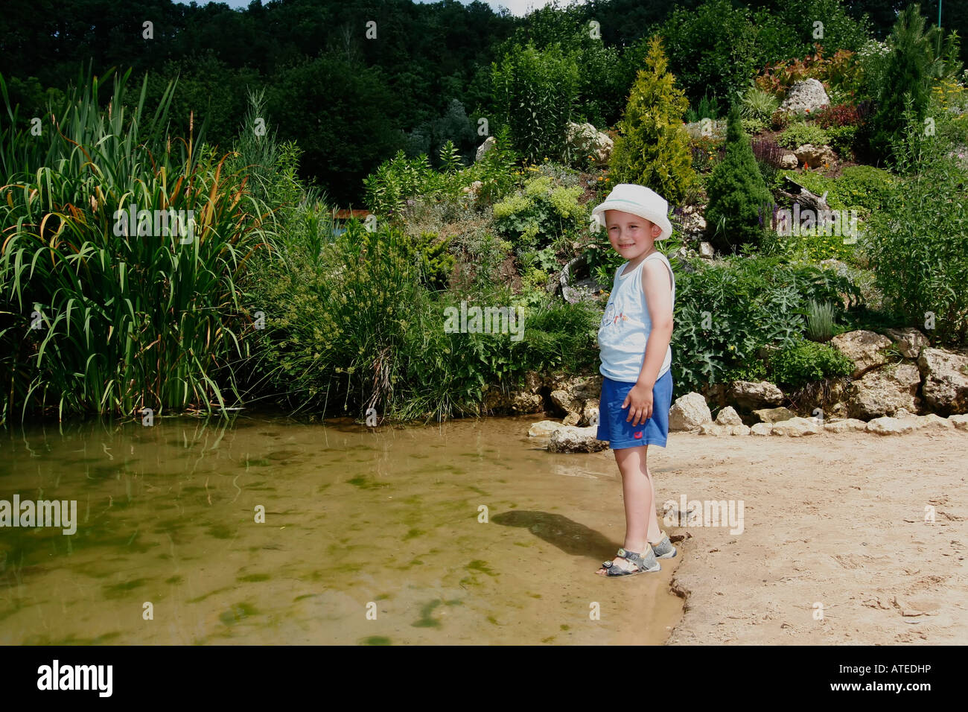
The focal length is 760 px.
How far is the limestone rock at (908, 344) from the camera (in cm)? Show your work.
Edge pixels: (886, 335), (924, 335)
Real size ≈ 32.0 cm
Size in pixels = 924 - 886 = 38 px
Distance from the camera = focal length × real size / size in pixels = 760 × 32.0 / 38 = 640.0 cm
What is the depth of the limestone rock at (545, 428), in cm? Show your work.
Edge pixels: (530, 426), (564, 426)
Real size ≈ 27.9 cm
Size in pixels = 564 - 530 = 34 px
Distance from the camera = focal length × real size / size in pixels = 760 × 27.9 / 34 = 623.6 cm
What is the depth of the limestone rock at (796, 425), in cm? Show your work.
Edge pixels: (772, 427), (821, 427)
Real size ≈ 36.6 cm
Size in pixels = 821 - 772 = 49 px
Distance from the camera = focal length × real size / size in pixels = 760 × 36.6 / 49 = 567.7 cm
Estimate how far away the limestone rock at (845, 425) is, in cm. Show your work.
Edge pixels: (823, 426), (867, 425)
Real size ≈ 31.3 cm
Size in pixels = √((867 - 823)² + (426 - 425)²) = 44 px
Distance from the camera = focal length × real size / size in pixels = 760 × 31.3 / 44 = 540.6 cm
